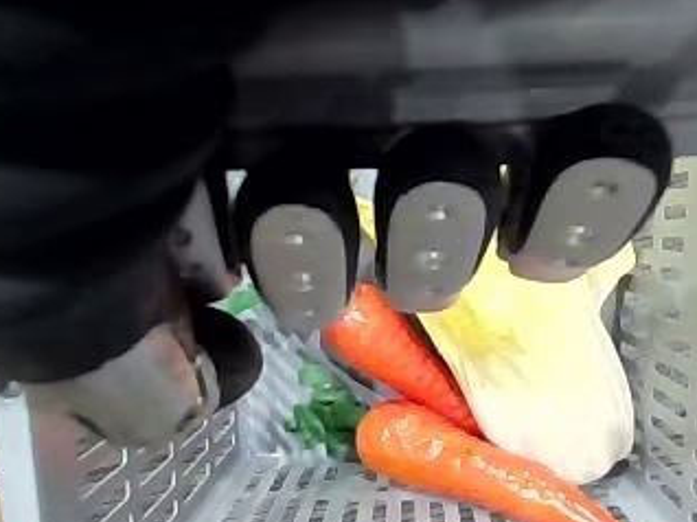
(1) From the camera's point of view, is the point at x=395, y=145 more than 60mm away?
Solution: Yes
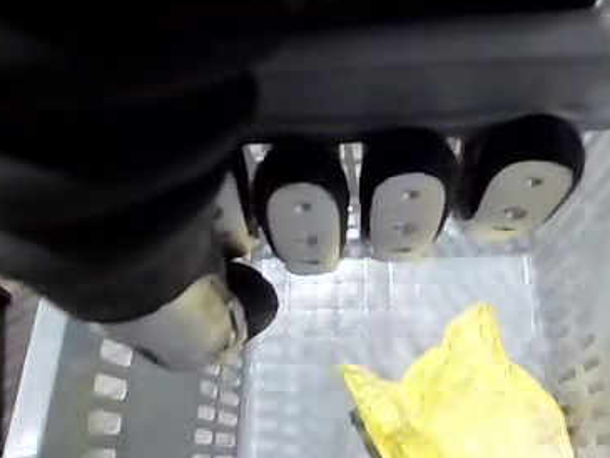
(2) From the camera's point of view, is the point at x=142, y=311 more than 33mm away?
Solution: Yes
